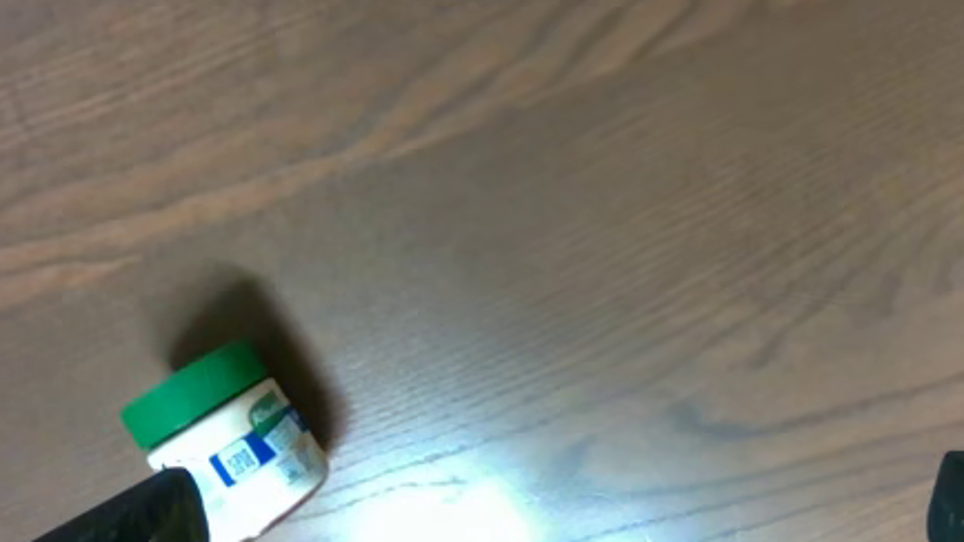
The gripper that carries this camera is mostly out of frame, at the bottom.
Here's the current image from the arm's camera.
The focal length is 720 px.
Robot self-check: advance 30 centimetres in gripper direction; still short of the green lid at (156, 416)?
no
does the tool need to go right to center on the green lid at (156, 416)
no
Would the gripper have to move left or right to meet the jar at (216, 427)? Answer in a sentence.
Pretty sure it's left.
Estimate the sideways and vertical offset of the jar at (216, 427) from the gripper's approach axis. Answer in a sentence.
Aligning the claw with the jar at (216, 427) in the gripper's own frame takes 15.3 centimetres to the left and 13.1 centimetres down.
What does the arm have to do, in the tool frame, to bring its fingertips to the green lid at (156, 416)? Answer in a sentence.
Shift 18.1 centimetres to the left, 12.8 centimetres down and 19.3 centimetres forward.
